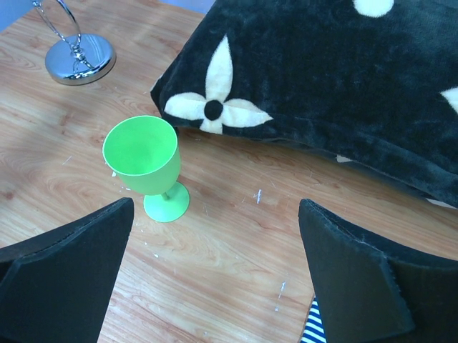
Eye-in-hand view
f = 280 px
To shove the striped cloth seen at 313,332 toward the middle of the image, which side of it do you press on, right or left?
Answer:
Right.
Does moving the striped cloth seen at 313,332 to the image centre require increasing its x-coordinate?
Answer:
No.
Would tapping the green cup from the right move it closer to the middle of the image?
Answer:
No.
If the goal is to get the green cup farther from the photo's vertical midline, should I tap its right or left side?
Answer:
Right.
